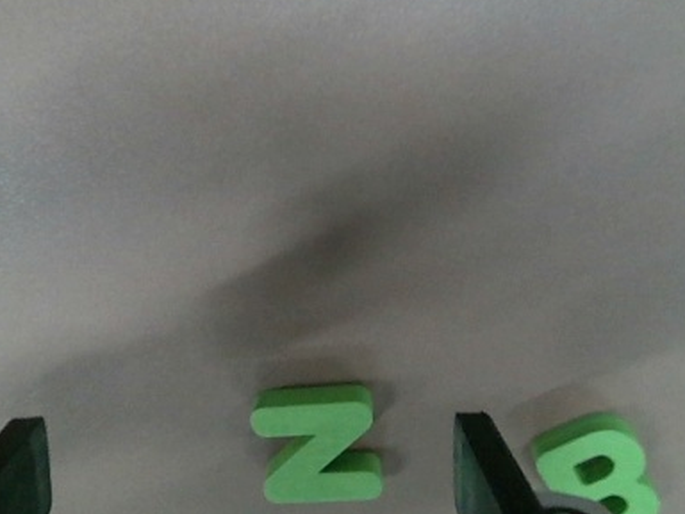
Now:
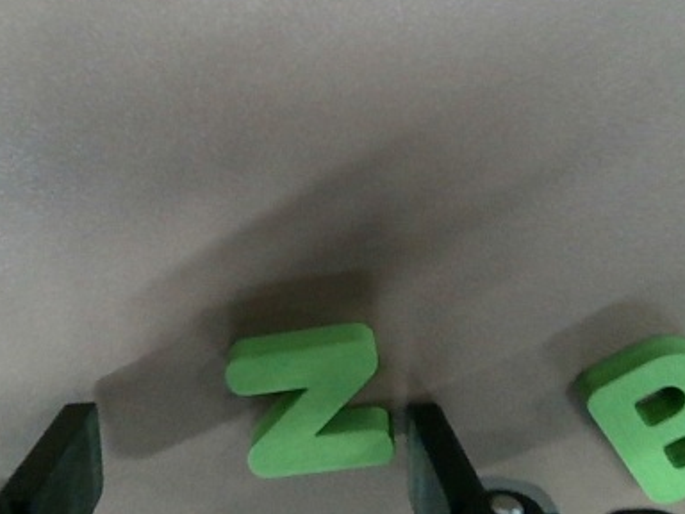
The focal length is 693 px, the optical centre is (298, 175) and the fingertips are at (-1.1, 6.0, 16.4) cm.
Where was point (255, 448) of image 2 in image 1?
[270, 480]
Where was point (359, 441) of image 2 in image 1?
[355, 479]
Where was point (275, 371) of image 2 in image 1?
[290, 419]
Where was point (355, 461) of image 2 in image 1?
[351, 495]
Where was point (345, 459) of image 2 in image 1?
[342, 493]
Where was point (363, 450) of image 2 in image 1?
[357, 487]
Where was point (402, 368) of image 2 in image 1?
[392, 423]
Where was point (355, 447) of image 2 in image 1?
[351, 483]
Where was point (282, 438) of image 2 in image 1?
[292, 473]
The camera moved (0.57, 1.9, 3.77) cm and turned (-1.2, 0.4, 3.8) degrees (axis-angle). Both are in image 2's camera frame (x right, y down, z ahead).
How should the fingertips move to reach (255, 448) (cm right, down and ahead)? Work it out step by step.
In image 1: (270, 480)
Lens distortion: small
Without the rotation = (270, 480) rotated by (1.2, -0.4, -3.8) degrees = (285, 464)
Disparity in x = 285 − 255 = 30 px
Pixels from centre = 285 − 298 = -13 px
Depth = (focal length × move right − pixels from centre × move ahead) ÷ disparity = (693 × 0.57 − (-13) × 3.77) ÷ 30 = (395.01 − (-49.01)) ÷ 30 = 444.02 ÷ 30 = 14.8 cm
Right of the camera = (x − centre x) × depth ÷ focal length = (255 − 298) × 14.8 ÷ 693 = -0.9 cm
Down from the camera = (y − centre y) × depth ÷ focal length = (448 − 175) × 14.8 ÷ 693 = 5.8 cm
Offset = (right, down, depth) − fingertips = (-0.9, 5.8, 14.8) − (-1.1, 6.0, 16.4) = (0.2, -0.2, -1.6) cm
Is that point where the fingertips would close? yes
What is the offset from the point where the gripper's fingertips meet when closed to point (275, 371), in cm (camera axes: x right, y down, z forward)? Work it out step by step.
In image 1: (290, 419)
Lens distortion: small
Without the rotation = (290, 419) rotated by (1.2, -0.4, -3.8) degrees = (301, 403)
Disparity in y = 403 − 371 = 32 px
Pixels from centre = 403 − 175 = 228 px
Depth = (focal length × move down − pixels from centre × move ahead) ÷ disparity = (693 × 1.9 − 228 × 3.77) ÷ 32 = (1316.7 − 859.56) ÷ 32 = 457.14 ÷ 32 = 14.3 cm
Right of the camera = (x − centre x) × depth ÷ focal length = (275 − 298) × 14.3 ÷ 693 = -0.5 cm
Down from the camera = (y − centre y) × depth ÷ focal length = (371 − 175) × 14.3 ÷ 693 = 4.0 cm
Offset = (right, down, depth) − fingertips = (-0.5, 4.0, 14.3) − (-1.1, 6.0, 16.4) = (0.6, -2.0, -2.1) cm
Is that point where the fingertips would close? no
